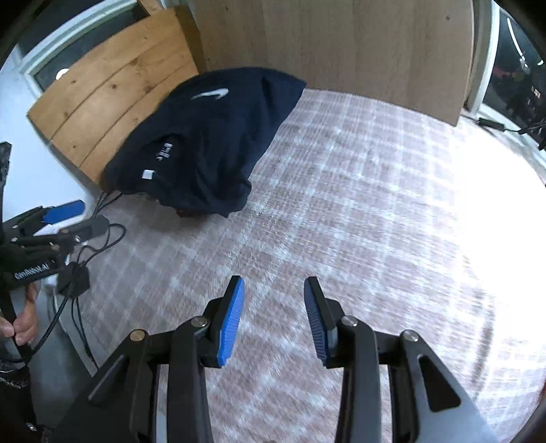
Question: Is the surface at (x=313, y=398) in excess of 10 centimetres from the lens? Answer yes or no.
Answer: yes

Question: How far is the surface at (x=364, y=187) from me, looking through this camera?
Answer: about 24 centimetres

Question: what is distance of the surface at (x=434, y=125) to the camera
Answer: about 28 centimetres

